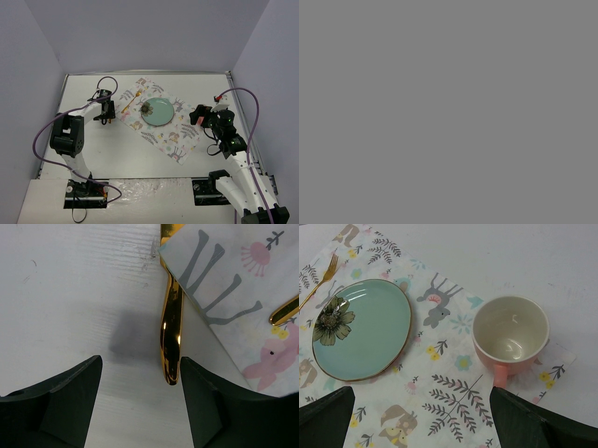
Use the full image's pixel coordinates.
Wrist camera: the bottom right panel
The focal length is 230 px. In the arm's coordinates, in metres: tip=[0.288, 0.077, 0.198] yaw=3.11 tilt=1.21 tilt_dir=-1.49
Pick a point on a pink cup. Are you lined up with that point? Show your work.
Pink cup: at (510, 334)
Going straight down, the gripper lands at: (460, 417)
Error right in the image ≈ 0.081 m
Error up in the image ≈ 0.115 m
Image right, in the arm's axes = (cos(yaw), sin(yaw)) = (cos(3.11), sin(3.11)) = (-1.000, 0.032)
Image up, in the arm's axes = (-sin(yaw), cos(yaw)) = (-0.032, -1.000)
Move = error right · image right + error up · image up = 0.081 · (-1.000, 0.032) + 0.115 · (-0.032, -1.000) = (-0.085, -0.112) m
New position = tip + move = (0.288, 0.077) + (-0.085, -0.112) = (0.203, -0.035) m
Distance to move = √((-0.085)² + (-0.112)²) = 0.141 m
Lined up (within 0.02 m)? 0.141 ≥ 0.02, so no
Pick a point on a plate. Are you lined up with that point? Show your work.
Plate: at (361, 331)
Going straight down, the gripper lands at: (460, 417)
Error right in the image ≈ -0.169 m
Error up in the image ≈ 0.158 m
Image right, in the arm's axes = (cos(yaw), sin(yaw)) = (cos(3.11), sin(3.11)) = (-1.000, 0.032)
Image up, in the arm's axes = (-sin(yaw), cos(yaw)) = (-0.032, -1.000)
Move = error right · image right + error up · image up = -0.169 · (-1.000, 0.032) + 0.158 · (-0.032, -1.000) = (0.164, -0.163) m
New position = tip + move = (0.288, 0.077) + (0.164, -0.163) = (0.452, -0.086) m
Distance to move = √(0.164² + (-0.163)²) = 0.231 m
Lined up (within 0.02 m)? 0.231 ≥ 0.02, so no
